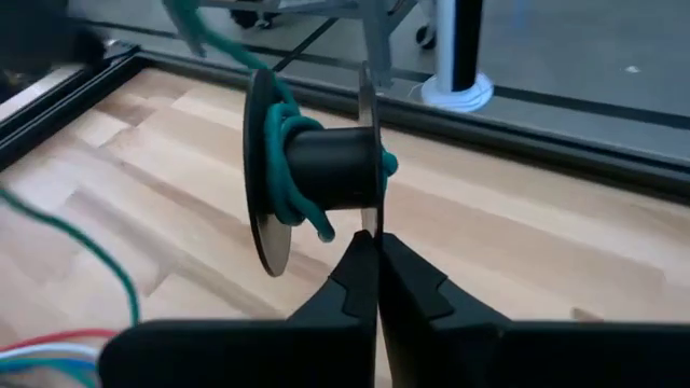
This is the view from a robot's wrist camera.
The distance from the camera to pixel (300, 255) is 25.9 centimetres.
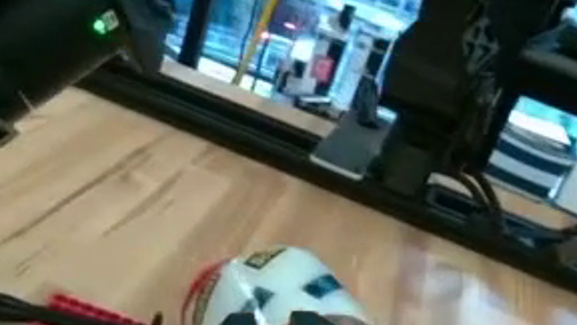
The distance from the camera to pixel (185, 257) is 44.0 centimetres.
